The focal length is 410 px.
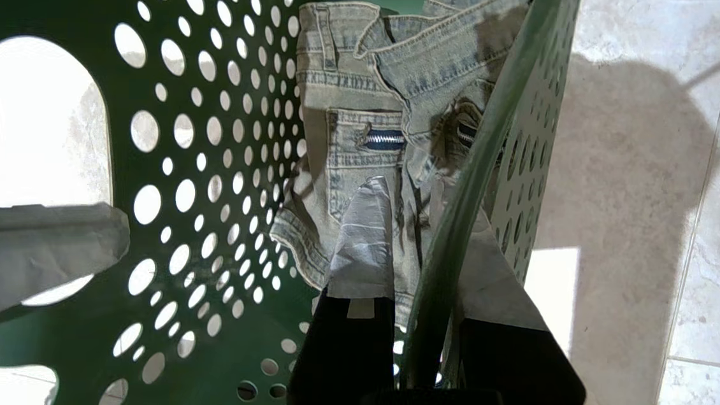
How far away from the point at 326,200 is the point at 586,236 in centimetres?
27.1

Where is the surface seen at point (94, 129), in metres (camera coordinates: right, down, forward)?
(-0.335, -0.092, 0.531)

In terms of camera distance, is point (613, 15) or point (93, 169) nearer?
point (613, 15)

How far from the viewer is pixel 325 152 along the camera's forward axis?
38.4 centimetres

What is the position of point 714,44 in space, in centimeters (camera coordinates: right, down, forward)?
(32.7, -14.6, 36.7)

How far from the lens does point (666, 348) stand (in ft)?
1.32

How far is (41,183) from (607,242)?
701 mm

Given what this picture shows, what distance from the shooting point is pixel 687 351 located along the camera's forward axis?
1.307 feet

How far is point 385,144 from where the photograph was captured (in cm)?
37.9

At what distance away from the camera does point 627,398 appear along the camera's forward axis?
0.42m

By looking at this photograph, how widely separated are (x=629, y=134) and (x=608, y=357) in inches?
9.16

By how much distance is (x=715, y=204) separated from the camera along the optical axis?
0.38 meters

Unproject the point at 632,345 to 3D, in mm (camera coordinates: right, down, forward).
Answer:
(284, 149, 414)

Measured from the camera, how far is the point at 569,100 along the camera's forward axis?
0.40m

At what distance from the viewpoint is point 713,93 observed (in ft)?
1.22

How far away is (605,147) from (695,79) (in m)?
0.10

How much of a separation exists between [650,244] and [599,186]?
0.253 feet

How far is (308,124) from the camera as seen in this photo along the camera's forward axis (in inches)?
15.15

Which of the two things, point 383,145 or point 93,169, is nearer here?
point 383,145

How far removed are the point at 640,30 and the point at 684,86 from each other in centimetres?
6.8

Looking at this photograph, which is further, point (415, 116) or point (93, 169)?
point (93, 169)
